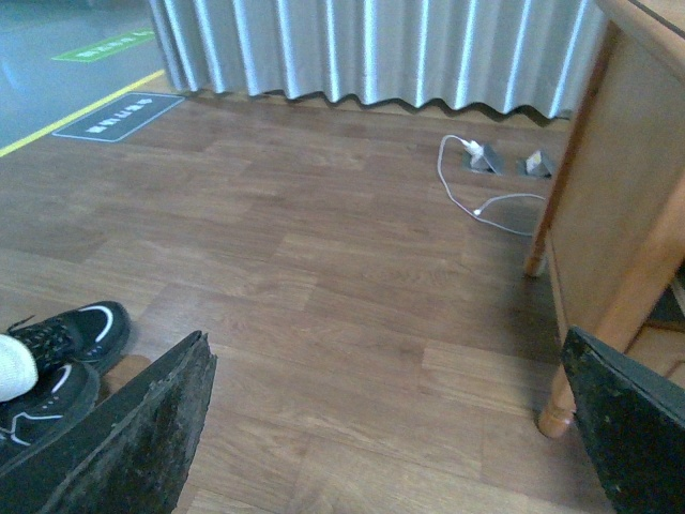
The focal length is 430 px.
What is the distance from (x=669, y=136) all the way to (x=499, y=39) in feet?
4.272

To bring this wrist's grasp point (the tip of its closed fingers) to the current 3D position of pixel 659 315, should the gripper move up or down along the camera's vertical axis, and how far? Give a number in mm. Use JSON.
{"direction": "down", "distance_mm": 31}

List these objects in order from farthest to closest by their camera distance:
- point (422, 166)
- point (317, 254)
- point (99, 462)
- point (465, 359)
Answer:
point (422, 166), point (317, 254), point (465, 359), point (99, 462)

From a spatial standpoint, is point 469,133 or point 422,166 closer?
point 422,166

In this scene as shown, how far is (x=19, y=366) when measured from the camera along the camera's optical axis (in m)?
0.611

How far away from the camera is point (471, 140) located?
4.783 feet

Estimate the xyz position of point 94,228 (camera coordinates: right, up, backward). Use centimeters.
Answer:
(-64.6, 9.0, -110.7)

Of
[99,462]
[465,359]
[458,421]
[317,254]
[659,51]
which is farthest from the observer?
[317,254]

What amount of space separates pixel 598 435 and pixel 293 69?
1774mm

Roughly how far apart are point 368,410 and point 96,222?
89.8cm

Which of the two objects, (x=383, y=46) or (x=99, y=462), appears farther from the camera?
(x=383, y=46)

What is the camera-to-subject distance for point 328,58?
1.589 metres

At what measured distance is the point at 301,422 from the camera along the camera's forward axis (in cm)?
66.1

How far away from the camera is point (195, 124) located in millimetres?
1644

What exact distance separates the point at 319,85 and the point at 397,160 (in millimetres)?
584

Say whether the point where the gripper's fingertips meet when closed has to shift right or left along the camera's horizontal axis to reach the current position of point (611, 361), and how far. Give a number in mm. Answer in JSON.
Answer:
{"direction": "right", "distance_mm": 45}

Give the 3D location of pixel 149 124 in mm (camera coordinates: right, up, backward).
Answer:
(-754, 541, -1660)

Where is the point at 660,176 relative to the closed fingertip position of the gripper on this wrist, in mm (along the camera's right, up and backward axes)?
(264, 96, -260)

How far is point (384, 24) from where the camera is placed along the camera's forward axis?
4.884ft

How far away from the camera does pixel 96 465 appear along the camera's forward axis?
0.063 meters

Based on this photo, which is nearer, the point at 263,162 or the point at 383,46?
the point at 263,162

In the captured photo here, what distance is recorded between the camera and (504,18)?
4.591 ft

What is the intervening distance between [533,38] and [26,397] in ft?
5.473

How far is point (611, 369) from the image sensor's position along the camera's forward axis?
8.3 centimetres

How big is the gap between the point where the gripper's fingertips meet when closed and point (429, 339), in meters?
0.708

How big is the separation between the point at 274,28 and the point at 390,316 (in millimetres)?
1289

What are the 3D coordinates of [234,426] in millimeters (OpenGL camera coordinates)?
(-166, -253, -658)
